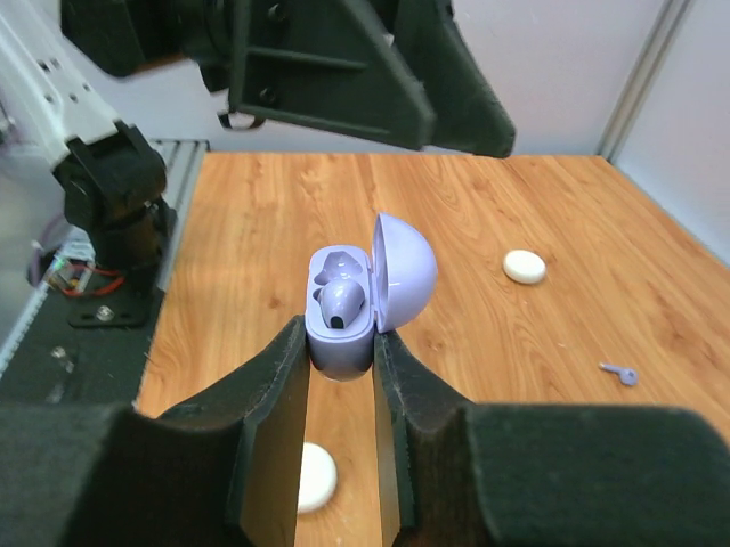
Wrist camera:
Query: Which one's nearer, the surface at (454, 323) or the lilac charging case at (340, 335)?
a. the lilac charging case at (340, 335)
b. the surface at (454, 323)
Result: a.
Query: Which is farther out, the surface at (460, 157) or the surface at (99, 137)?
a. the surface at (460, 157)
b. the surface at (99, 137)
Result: a.
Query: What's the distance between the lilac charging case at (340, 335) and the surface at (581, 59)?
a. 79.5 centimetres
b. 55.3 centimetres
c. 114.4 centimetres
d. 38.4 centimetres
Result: a.
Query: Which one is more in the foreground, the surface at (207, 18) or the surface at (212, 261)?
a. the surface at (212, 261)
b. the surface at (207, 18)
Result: b.
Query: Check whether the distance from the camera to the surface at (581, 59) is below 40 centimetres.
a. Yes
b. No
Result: b.
